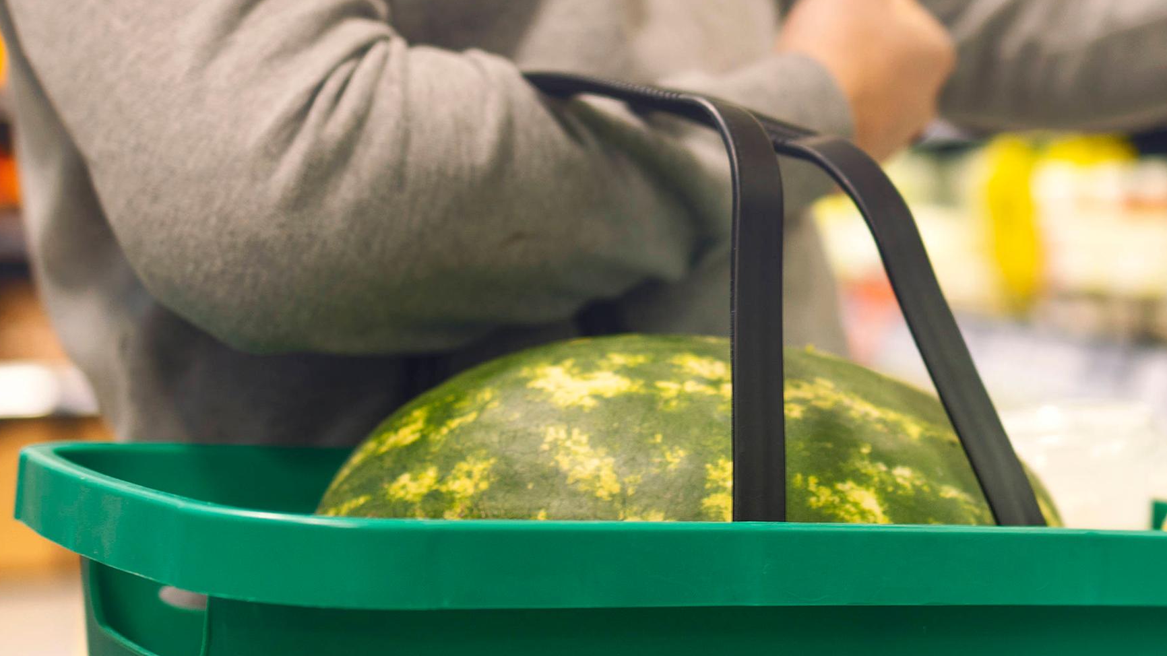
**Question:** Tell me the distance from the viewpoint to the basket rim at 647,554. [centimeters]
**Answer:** Around 51.9 cm

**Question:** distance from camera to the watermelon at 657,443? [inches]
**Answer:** Around 24.4 in

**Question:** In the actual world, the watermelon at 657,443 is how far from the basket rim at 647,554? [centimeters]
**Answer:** Around 10.3 cm

